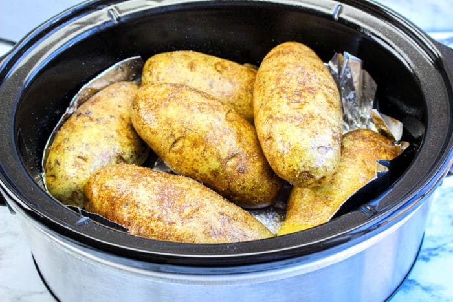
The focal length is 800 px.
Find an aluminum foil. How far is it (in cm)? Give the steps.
Position in the image: (351, 101)
Opposite edges: (55, 127), (400, 122)
Apparent size = sqrt((400 - 55)^2 + (127 - 122)^2) = 345 px
Physical size ≈ 26.8 cm
Distance = focal length * physical size / apparent size = 800 * 26.8 / 345 = 62.1 cm
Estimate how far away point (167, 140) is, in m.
0.561
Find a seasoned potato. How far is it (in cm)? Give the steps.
Position in the image: (167, 207)
Opposite edges: (86, 186), (272, 235)
Apparent size = sqrt((272 - 86)^2 + (235 - 186)^2) = 192 px
Physical size ≈ 12.5 cm
Distance = focal length * physical size / apparent size = 800 * 12.5 / 192 = 52.1 cm
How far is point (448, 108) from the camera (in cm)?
52.4
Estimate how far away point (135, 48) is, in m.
0.658
